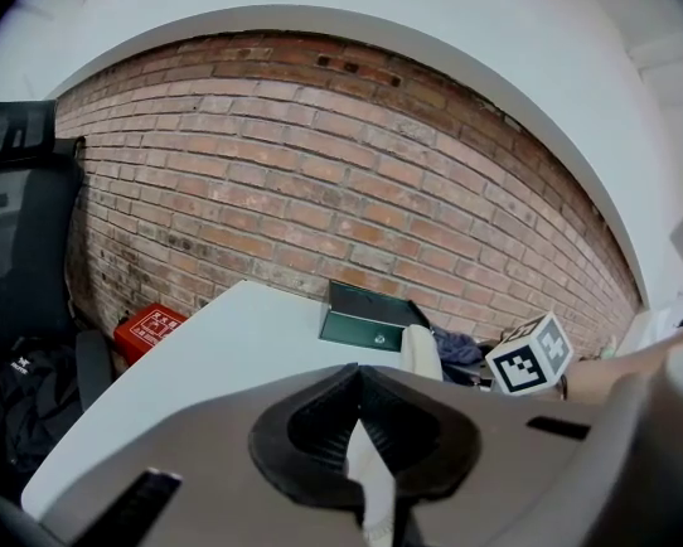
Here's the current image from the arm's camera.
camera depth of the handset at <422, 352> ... 28.7 cm
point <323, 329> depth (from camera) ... 37.2 cm
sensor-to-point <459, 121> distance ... 36.8 cm
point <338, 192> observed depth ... 44.6 cm
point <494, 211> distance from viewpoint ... 43.5 cm
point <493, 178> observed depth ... 40.7 cm
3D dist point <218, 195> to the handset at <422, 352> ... 60.5 cm
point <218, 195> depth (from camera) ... 45.5 cm
